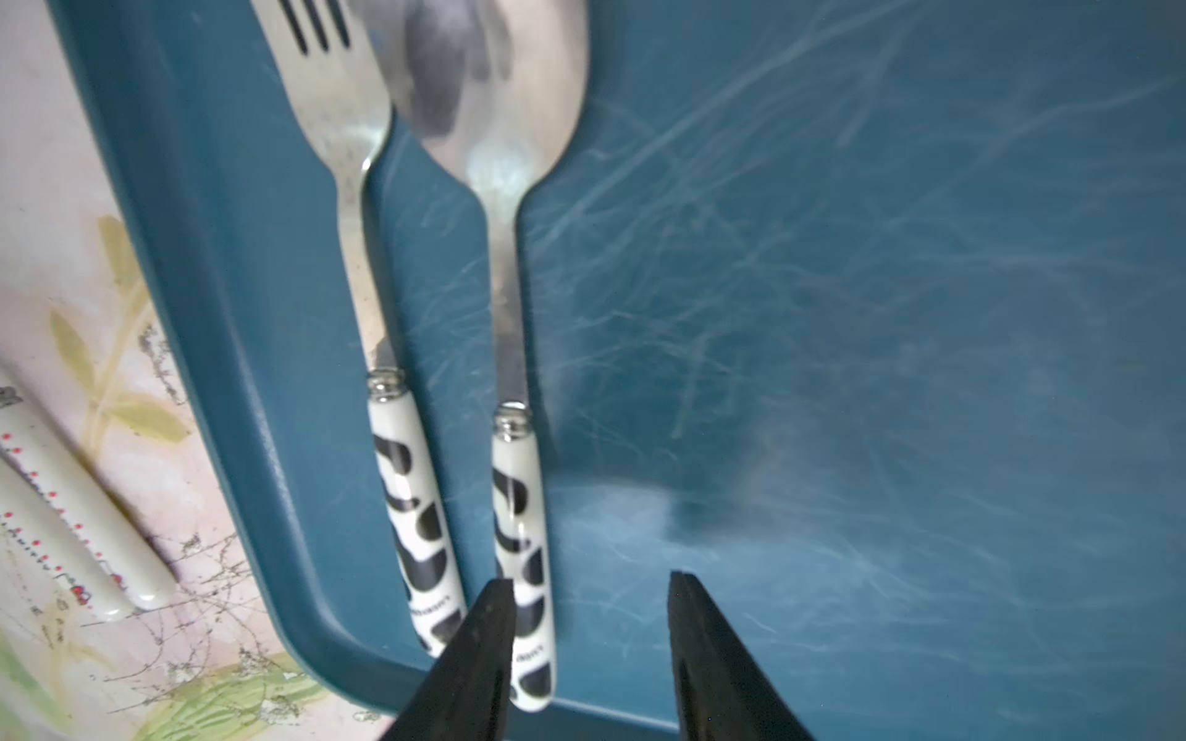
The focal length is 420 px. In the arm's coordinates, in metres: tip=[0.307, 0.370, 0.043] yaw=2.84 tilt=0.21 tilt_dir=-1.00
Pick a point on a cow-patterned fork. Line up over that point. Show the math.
Cow-patterned fork: at (327, 65)
Spot straight below the gripper: (602, 533)
Offset right in the image ≈ -0.057 m
Offset up in the image ≈ 0.105 m
Image right, in the arm's axes = (cos(yaw), sin(yaw)) = (cos(2.84), sin(2.84)) = (-0.955, 0.297)
Image up, in the arm's axes = (-sin(yaw), cos(yaw)) = (-0.297, -0.955)
Move = offset right × image right + offset up × image up = -0.057 × (-0.955, 0.297) + 0.105 × (-0.297, -0.955) = (0.023, -0.117) m
Target = tip + move = (0.307, 0.370) + (0.023, -0.117) = (0.330, 0.253) m
Distance to move = √(0.023² + (-0.117)²) = 0.119 m
Lined up to begin with (within 0.02 m)? 0.119 ≥ 0.02, so no
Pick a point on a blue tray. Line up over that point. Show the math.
Blue tray: at (854, 222)
Spot straight below the gripper: (602, 533)
Offset right in the image ≈ 0.048 m
Offset up in the image ≈ 0.077 m
Image right, in the arm's axes = (cos(yaw), sin(yaw)) = (cos(2.84), sin(2.84)) = (-0.955, 0.297)
Image up, in the arm's axes = (-sin(yaw), cos(yaw)) = (-0.297, -0.955)
Move = offset right × image right + offset up × image up = 0.048 × (-0.955, 0.297) + 0.077 × (-0.297, -0.955) = (-0.069, -0.059) m
Target = tip + move = (0.307, 0.370) + (-0.069, -0.059) = (0.238, 0.311) m
Distance to move = √((-0.069)² + (-0.059)²) = 0.091 m
Lined up to begin with (within 0.02 m)? 0.091 ≥ 0.02, so no
